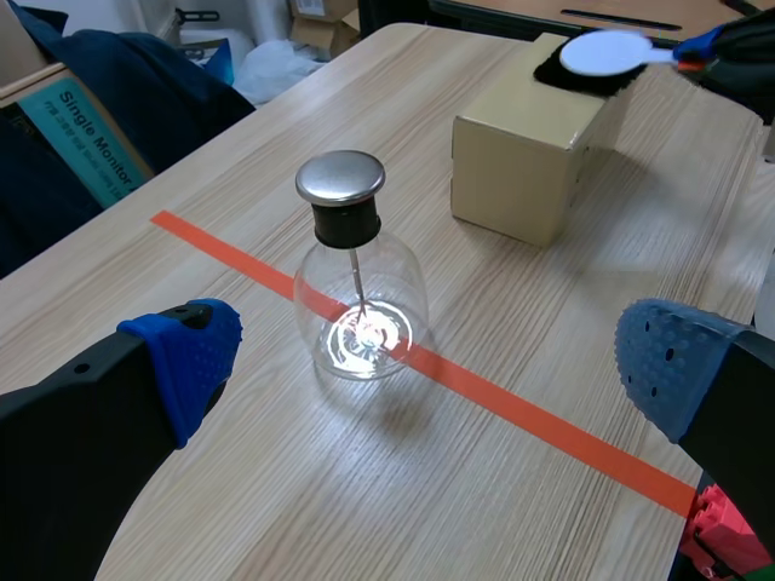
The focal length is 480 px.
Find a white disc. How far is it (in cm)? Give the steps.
Pixel: (603, 53)
Edge pixels: (561, 53), (648, 53)
Apparent size = 648 - 561 = 87 px
Real size: about 6.6 cm
Distance from the camera = focal length * real size / apparent size = 480 * 6.6 / 87 = 36.4 cm
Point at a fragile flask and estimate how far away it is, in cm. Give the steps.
Pixel: (359, 285)
Edge pixels: (302, 265), (418, 265)
Apparent size = 418 - 302 = 116 px
Real size: about 7.6 cm
Distance from the camera = focal length * real size / apparent size = 480 * 7.6 / 116 = 31.4 cm
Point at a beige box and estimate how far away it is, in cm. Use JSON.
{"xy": [530, 139], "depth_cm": 35.5}
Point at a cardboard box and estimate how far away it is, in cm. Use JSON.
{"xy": [332, 39], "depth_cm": 209.4}
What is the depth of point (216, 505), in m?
0.31
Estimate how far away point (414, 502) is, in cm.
29.5
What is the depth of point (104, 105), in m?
0.55
